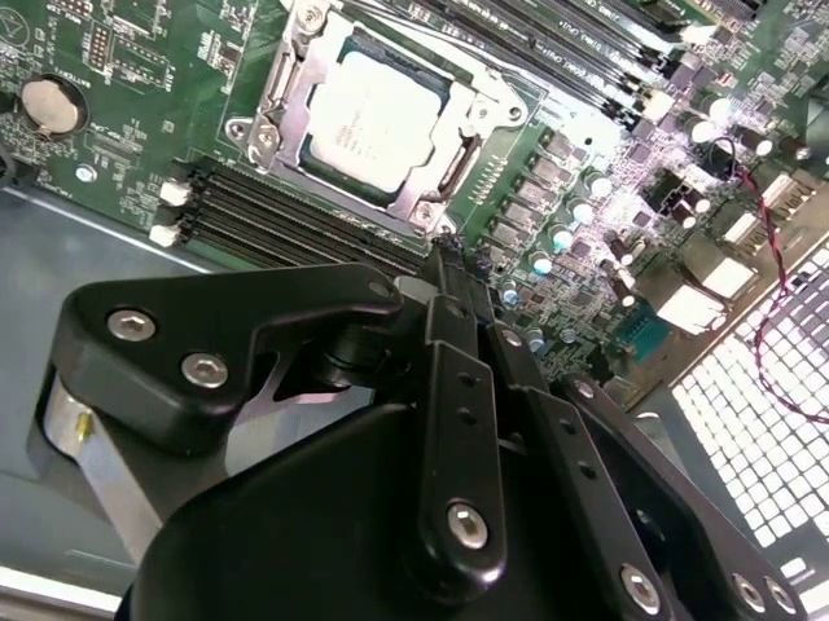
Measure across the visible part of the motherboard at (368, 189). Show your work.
Real span ~ 31.4 cm
Edges: (45, 189), (816, 189)
Span in the image = 816 - 45 = 771 px
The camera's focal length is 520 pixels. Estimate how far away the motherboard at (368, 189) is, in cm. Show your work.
Distance = focal length * real span / span in the image = 520 * 31.4 / 771 = 21.2 cm
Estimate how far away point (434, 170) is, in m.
0.205
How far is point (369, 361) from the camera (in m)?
0.109
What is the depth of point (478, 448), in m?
0.076
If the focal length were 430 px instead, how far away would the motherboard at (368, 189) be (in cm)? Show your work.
Distance = focal length * real span / span in the image = 430 * 31.4 / 771 = 17.5 cm
